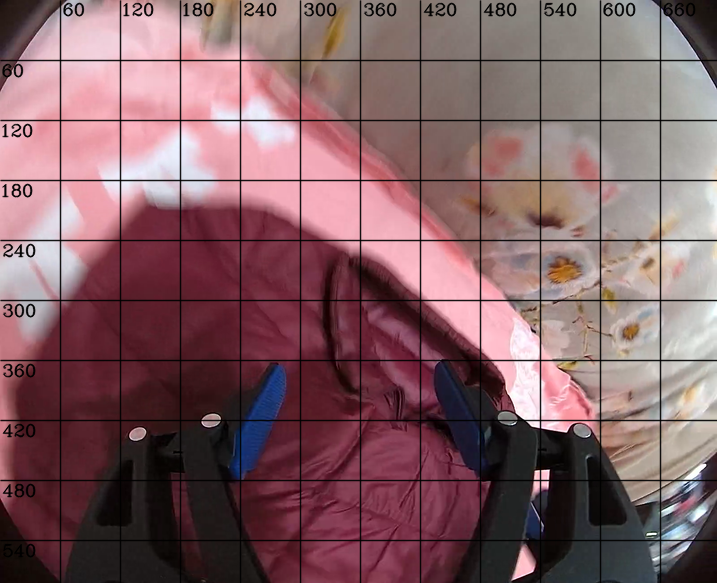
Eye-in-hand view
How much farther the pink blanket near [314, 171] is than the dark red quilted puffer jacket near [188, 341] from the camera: 157 millimetres.
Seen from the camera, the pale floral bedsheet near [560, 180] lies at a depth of 244 millimetres.
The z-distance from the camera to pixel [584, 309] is 417 millimetres.
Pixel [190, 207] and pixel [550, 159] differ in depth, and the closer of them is pixel [190, 207].
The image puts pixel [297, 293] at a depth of 210 millimetres.
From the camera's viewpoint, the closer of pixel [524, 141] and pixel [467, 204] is pixel [524, 141].
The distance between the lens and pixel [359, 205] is 326 millimetres.
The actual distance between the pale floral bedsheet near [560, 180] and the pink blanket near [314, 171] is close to 300 millimetres.
